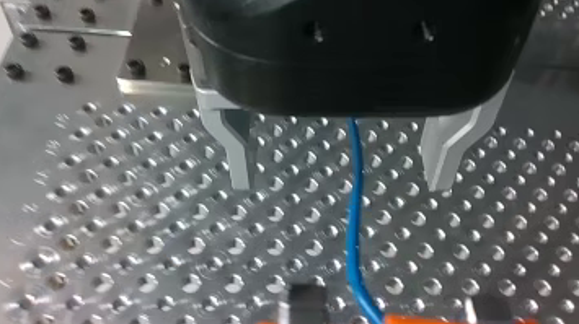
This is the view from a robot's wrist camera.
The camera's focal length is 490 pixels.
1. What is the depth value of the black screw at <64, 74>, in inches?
about 12.0 inches
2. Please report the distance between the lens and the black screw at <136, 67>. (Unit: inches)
about 12.2 inches
